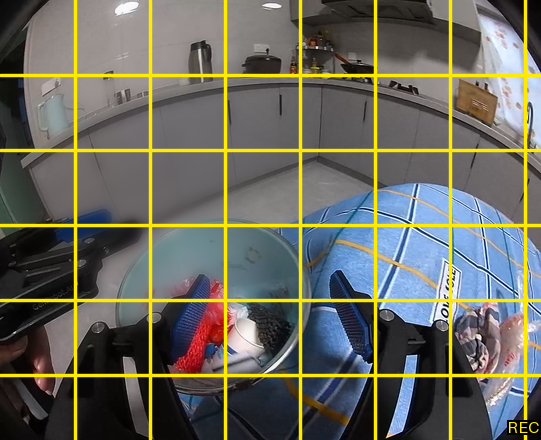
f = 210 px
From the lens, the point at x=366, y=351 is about 6.2 cm away.
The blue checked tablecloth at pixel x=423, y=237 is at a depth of 21.5 cm.
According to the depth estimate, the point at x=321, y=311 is 16.6 cm from the camera.
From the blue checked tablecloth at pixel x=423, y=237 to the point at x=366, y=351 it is 22.6 cm.
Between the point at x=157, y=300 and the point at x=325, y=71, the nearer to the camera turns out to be the point at x=157, y=300.
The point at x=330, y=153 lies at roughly 167.0 cm from the camera.
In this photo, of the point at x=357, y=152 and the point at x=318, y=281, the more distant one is the point at x=357, y=152.
